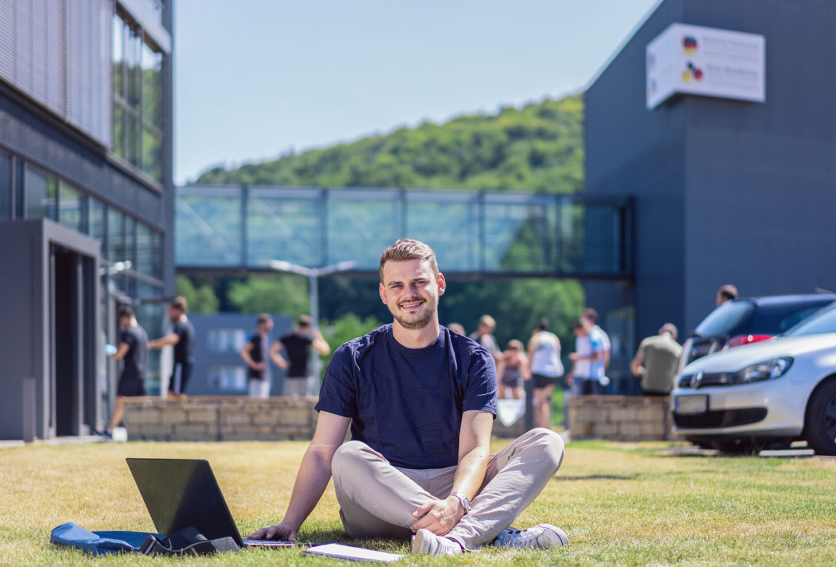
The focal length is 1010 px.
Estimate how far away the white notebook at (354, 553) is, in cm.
380.3
